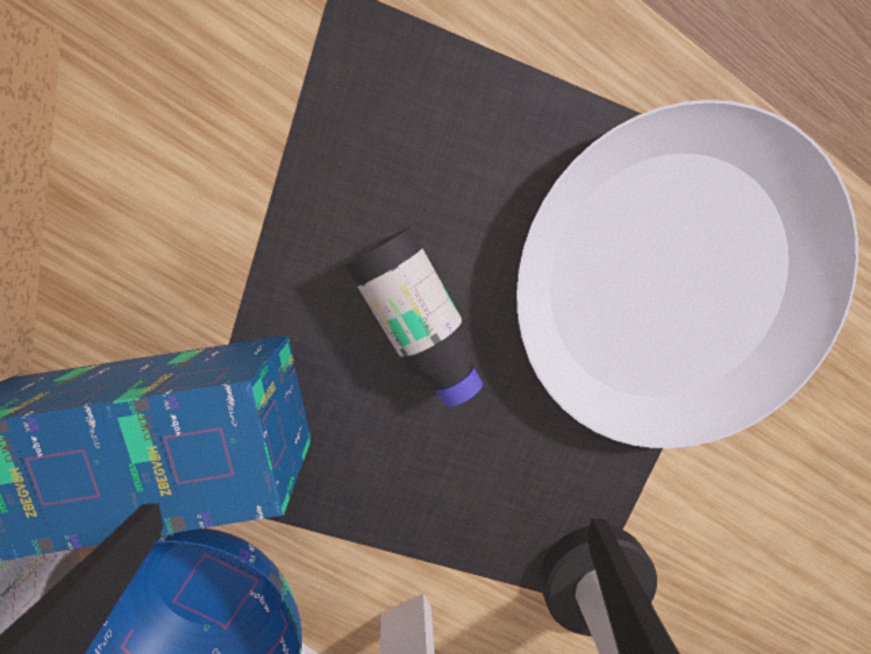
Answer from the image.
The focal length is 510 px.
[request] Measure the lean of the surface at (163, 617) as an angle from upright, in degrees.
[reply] about 48 deg
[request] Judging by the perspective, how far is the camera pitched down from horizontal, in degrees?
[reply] about 76 deg
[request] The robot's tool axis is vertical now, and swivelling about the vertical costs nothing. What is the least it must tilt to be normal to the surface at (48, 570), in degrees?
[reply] about 90 deg
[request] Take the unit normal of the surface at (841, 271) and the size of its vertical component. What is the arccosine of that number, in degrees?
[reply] about 49 deg
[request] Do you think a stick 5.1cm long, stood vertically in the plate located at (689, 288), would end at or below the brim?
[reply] no
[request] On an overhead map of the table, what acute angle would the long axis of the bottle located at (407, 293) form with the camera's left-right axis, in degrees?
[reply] about 61 deg
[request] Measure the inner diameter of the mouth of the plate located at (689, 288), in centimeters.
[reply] about 22.6cm
